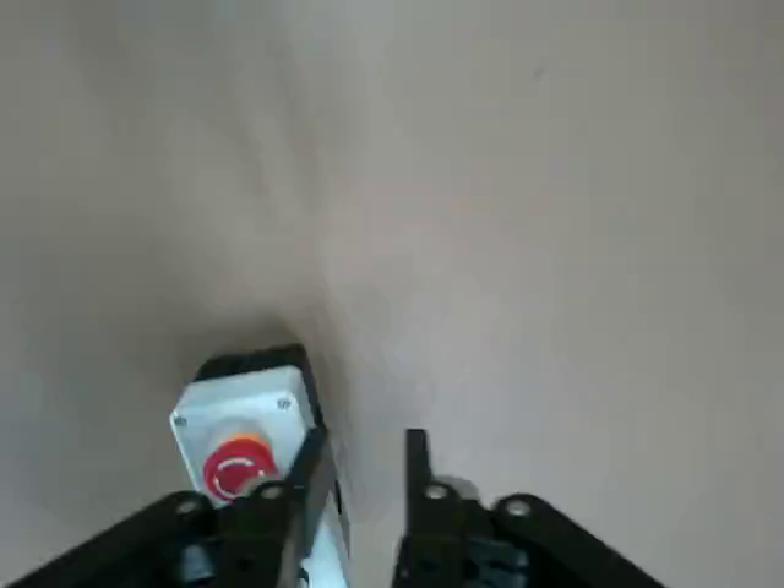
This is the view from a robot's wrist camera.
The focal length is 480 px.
Where's the large red button at column 235, row 471 relative to you, gripper frame, all three ways? (in centimeters)
You'd move 7.5 cm to the left, 4.8 cm down and 8.1 cm forward.
